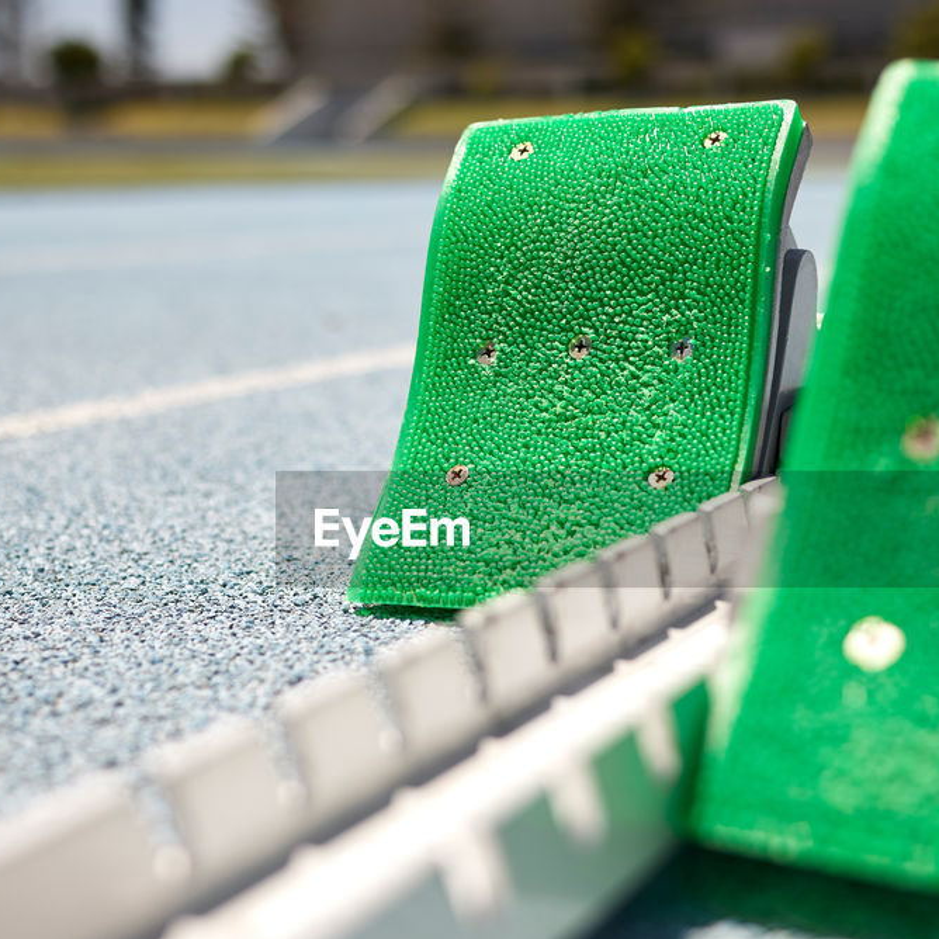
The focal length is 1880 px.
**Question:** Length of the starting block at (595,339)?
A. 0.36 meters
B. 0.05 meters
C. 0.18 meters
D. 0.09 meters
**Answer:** C.

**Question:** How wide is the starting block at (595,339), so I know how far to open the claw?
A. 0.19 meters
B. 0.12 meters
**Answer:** B.

